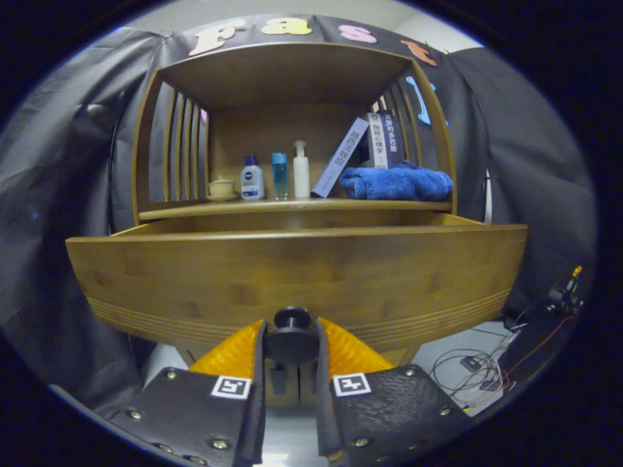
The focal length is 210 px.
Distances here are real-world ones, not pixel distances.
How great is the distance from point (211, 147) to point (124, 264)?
1.905 feet

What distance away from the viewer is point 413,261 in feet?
0.50

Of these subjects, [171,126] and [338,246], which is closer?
[338,246]

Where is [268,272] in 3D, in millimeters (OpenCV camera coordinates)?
(-30, 32, 146)

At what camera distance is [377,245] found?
5.77 inches

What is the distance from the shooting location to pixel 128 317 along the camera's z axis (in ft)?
0.47

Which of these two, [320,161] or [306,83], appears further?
[320,161]

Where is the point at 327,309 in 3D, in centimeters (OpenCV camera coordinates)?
(1.3, 6.8, 15.6)

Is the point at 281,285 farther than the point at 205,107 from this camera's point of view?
No

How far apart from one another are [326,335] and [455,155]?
92.3 centimetres

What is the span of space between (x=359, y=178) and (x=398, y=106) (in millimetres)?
302

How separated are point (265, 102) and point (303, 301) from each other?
667 millimetres

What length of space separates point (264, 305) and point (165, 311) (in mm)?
99

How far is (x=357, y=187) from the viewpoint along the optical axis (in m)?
0.32

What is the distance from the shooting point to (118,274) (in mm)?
137

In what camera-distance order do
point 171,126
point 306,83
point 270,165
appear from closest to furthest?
point 171,126
point 306,83
point 270,165

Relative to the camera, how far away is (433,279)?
0.521 ft

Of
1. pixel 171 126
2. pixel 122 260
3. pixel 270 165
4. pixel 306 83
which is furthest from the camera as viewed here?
pixel 270 165

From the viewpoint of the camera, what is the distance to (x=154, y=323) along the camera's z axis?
0.15m

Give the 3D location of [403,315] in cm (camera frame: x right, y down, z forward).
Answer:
(8.4, 8.2, 16.4)

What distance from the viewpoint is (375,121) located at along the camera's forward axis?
1.440 feet

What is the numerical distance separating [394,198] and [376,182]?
4.0cm

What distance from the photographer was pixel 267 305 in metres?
0.15
